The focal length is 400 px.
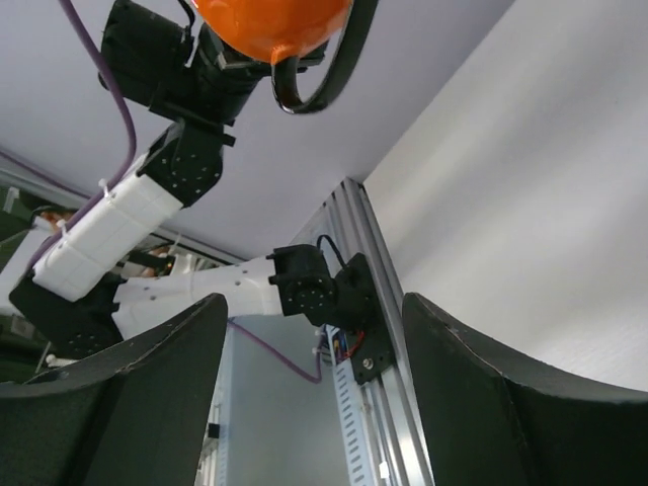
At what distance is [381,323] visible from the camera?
0.520m

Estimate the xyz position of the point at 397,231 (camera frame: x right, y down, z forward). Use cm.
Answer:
(10.8, -2.2, 58.2)

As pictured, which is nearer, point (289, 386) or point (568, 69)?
point (568, 69)

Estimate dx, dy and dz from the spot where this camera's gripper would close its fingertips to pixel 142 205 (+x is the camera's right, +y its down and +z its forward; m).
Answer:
(-0.171, -0.060, 0.231)

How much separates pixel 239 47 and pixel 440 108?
1.579ft

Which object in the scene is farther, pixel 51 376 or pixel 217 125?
pixel 217 125

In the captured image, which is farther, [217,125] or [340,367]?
[340,367]

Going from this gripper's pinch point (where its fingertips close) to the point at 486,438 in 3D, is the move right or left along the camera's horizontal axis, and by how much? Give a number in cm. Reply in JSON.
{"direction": "right", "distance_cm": 3.5}

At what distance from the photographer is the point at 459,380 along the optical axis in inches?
3.54

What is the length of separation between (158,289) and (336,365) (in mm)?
270

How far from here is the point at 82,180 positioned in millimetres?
704

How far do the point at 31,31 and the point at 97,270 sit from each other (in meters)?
0.391

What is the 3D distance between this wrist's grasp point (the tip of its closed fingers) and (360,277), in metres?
0.448

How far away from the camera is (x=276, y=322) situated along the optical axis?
2.611 ft

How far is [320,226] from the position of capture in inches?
31.04

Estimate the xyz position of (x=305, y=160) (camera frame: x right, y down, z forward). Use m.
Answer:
(-0.035, -0.161, 0.743)

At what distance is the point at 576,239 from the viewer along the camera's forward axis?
1.156 ft

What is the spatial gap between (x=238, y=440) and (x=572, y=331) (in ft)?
2.063

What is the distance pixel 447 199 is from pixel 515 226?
4.63 inches

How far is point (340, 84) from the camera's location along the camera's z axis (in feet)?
0.560

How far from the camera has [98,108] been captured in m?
0.626

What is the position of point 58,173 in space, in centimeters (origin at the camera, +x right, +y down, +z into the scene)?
(-46.7, -12.8, 69.0)

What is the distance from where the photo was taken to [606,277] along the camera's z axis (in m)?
0.320

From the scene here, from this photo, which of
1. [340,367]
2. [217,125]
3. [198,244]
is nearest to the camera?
[217,125]

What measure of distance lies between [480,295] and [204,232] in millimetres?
588

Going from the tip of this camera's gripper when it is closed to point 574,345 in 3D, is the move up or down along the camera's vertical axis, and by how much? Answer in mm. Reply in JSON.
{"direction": "down", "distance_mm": 61}

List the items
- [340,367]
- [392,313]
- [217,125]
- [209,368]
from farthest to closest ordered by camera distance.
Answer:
1. [340,367]
2. [392,313]
3. [217,125]
4. [209,368]
